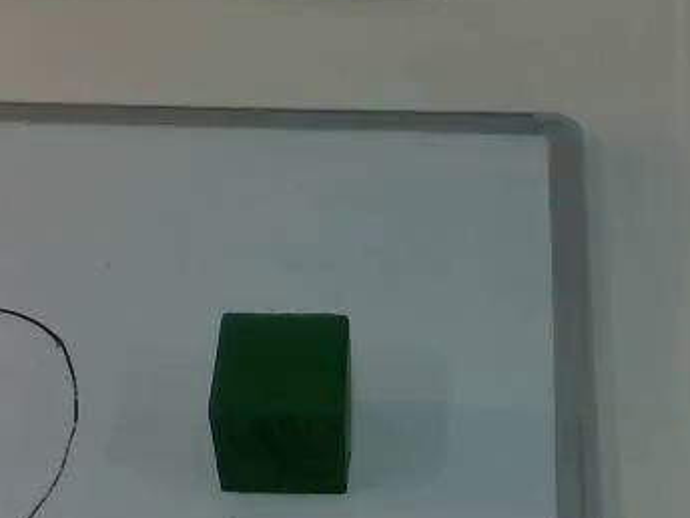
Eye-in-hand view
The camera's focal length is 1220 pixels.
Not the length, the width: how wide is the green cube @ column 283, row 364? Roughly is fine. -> Approx. 2 in
